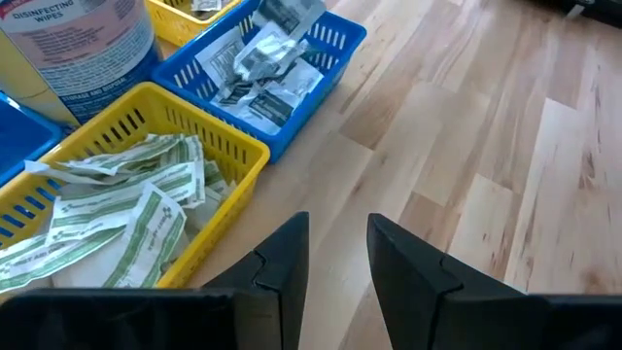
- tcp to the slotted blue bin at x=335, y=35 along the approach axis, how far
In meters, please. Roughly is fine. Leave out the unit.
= 0.23
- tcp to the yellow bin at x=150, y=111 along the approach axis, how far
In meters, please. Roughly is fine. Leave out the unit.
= 0.14
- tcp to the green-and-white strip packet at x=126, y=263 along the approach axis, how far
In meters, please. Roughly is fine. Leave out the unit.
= 0.05
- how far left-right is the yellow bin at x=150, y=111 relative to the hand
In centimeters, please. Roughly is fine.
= 13 to the left
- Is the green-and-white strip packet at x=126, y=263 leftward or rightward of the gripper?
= left
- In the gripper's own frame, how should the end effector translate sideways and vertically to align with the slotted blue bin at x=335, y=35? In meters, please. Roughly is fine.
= 0.01 to the right; 0.08 up
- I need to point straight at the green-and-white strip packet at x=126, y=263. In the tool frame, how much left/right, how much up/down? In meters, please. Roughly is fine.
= 0.11 to the left; 0.05 down
